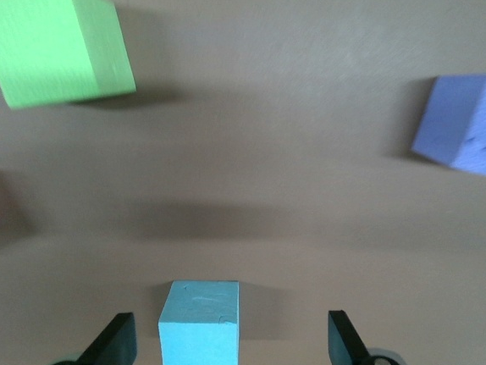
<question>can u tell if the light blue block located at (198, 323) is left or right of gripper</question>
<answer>From the hand's current position, the light blue block located at (198, 323) is to the left.</answer>
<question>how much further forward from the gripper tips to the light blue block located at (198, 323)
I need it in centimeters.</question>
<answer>The axial distance from the jaws to the light blue block located at (198, 323) is 8.3cm.</answer>
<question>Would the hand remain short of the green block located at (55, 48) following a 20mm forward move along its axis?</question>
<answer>Yep.</answer>
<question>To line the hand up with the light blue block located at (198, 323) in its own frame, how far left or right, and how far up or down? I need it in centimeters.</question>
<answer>The sideways and vertical offset from the gripper's axis to the light blue block located at (198, 323) is 3.1cm to the left and 4.9cm down.</answer>
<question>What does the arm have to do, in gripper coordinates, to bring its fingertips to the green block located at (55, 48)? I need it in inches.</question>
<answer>In the end effector's own frame, reaching the green block located at (55, 48) takes a move of 4.1in to the left, 5.5in up and 1.6in forward.</answer>
